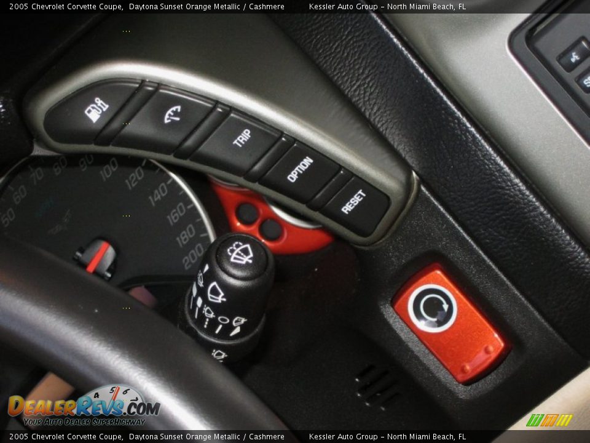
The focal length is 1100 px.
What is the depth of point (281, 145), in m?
0.46
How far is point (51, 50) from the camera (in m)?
0.44
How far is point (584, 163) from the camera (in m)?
0.44
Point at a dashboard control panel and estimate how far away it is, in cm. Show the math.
Position in the image: (215, 145)
Edges: (67, 96), (389, 204)
Span in the image = √((389 - 67)² + (204 - 96)²) = 340 px
Real span ≈ 14.0 cm
Depth = focal length × real span / span in the image = 1100 × 14.0 / 340 = 45.3 cm
